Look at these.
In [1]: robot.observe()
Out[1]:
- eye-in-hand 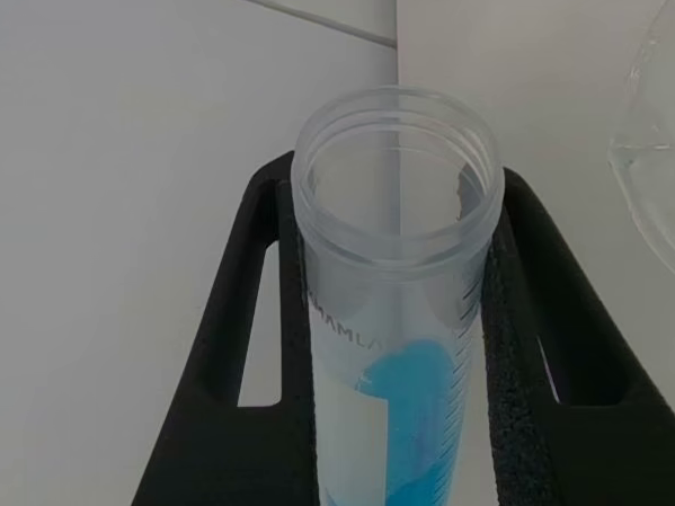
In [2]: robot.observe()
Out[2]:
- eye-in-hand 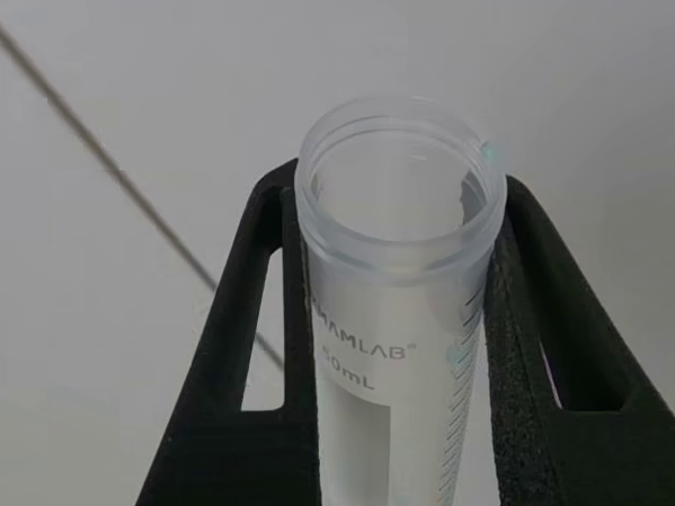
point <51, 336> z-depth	33.7 cm
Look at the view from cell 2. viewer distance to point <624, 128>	33.8 cm
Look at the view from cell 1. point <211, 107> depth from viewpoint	37.8 cm
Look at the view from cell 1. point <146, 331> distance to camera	33.6 cm
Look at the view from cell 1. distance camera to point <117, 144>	34.5 cm
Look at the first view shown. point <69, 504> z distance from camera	30.4 cm
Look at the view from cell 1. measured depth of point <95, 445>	31.5 cm
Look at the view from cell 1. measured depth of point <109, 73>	35.0 cm
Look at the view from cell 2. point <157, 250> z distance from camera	32.5 cm
